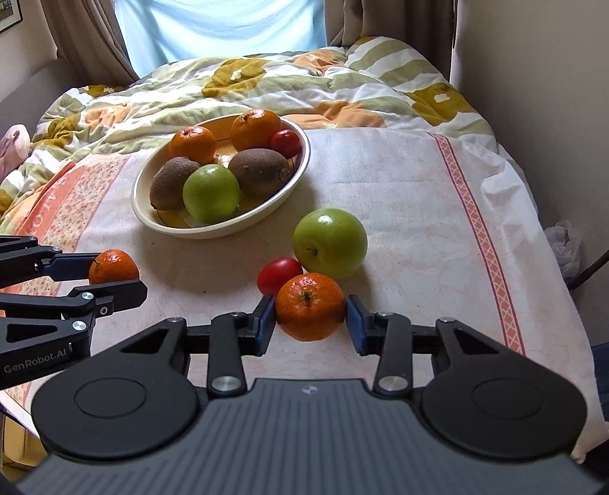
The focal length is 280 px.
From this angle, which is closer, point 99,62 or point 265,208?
point 265,208

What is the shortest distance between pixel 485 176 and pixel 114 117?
1195mm

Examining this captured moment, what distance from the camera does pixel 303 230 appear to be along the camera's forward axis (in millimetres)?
205

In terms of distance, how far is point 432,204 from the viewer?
0.265 m

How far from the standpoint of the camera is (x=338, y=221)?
19.7 cm

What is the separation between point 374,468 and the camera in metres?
0.034

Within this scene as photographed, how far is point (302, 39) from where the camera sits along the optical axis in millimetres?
1234

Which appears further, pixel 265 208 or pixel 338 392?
pixel 265 208

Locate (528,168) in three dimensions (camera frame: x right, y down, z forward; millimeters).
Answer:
(710, -212, 690)

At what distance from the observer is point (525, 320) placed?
0.176 meters

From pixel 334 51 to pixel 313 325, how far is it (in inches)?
49.02

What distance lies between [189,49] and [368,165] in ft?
4.992

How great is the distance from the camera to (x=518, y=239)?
0.683 ft

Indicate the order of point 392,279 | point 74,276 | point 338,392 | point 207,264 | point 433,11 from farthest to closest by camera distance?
point 433,11 → point 207,264 → point 392,279 → point 74,276 → point 338,392

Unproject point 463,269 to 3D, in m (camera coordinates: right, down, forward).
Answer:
(0.133, 0.030, 0.218)

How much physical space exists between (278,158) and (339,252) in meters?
0.119

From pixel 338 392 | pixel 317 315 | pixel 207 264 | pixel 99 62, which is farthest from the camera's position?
pixel 99 62

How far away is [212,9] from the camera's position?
1081 millimetres

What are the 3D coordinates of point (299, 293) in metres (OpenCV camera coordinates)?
(-0.004, 0.026, 0.125)

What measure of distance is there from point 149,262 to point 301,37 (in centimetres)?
144.2

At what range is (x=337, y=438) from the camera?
4.1 centimetres

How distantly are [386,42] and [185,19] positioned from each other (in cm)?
108.0
